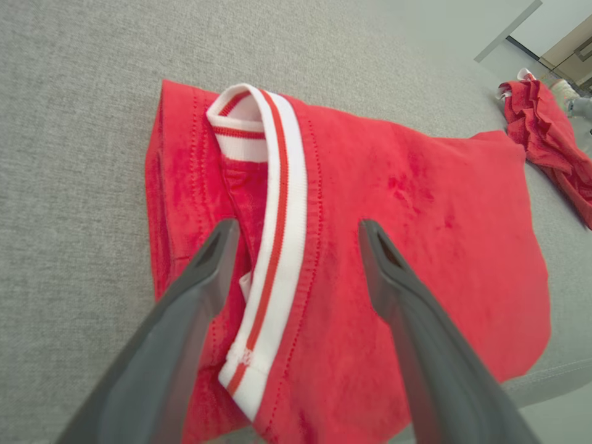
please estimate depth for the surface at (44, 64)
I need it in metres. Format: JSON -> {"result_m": 0.114}
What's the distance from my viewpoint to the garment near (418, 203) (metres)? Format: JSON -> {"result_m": 0.131}
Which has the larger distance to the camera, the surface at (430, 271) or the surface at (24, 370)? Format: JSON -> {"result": "surface at (430, 271)"}
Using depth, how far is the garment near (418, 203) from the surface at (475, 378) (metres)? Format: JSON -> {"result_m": 0.085}
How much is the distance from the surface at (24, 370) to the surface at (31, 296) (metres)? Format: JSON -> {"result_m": 0.024}
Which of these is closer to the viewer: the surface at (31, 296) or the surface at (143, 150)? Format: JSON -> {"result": "surface at (31, 296)"}
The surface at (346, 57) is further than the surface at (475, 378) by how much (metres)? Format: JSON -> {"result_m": 0.165}
